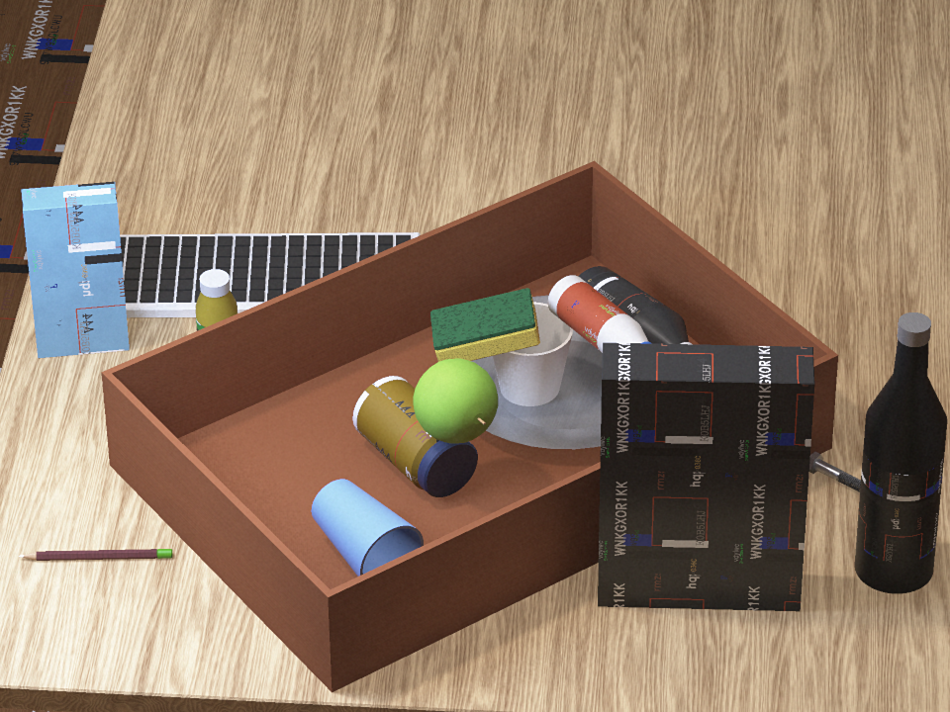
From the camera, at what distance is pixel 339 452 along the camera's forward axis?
375.8 cm

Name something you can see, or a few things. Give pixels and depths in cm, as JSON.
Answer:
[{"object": "bolt", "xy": [832, 472], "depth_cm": 371.3}, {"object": "cup", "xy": [362, 526], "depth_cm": 357.0}]

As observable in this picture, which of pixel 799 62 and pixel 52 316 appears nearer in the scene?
pixel 52 316

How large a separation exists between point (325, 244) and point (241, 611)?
559 millimetres

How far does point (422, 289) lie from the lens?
3876mm

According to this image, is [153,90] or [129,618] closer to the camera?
[129,618]

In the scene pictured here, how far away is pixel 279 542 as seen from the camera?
347.8 centimetres

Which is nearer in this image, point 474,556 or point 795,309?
point 474,556

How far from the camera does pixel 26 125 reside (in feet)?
17.54

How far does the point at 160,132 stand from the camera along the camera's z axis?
13.759 ft

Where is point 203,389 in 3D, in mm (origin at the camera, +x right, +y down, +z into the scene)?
(-271, 33, 3761)

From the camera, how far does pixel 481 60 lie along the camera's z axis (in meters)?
4.30

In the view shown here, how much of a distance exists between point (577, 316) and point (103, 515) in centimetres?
50.8

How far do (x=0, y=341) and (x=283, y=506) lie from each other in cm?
135.3

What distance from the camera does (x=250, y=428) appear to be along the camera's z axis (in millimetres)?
3787

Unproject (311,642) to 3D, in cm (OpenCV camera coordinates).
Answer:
(-15.2, 26.6, 349.0)

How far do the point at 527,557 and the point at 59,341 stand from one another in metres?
0.60

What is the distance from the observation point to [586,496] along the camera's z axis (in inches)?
140.43
